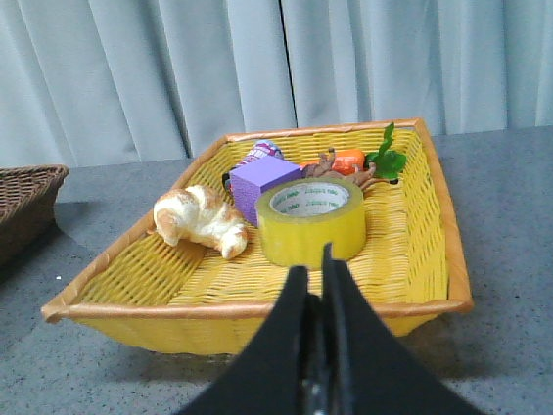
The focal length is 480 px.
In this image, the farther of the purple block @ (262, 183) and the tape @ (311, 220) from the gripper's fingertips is the purple block.
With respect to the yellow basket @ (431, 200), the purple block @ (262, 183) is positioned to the left in the frame.
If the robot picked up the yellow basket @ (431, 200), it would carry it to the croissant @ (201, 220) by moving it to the left in the frame.
